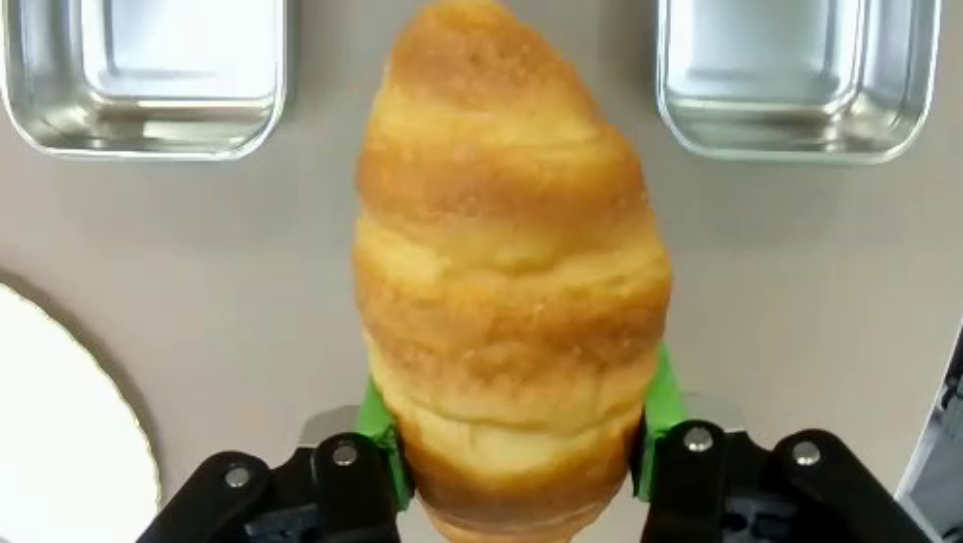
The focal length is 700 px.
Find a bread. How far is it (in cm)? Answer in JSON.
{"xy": [508, 274], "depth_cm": 10.1}
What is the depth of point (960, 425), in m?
1.286
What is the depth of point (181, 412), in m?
0.347
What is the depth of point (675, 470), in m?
0.094
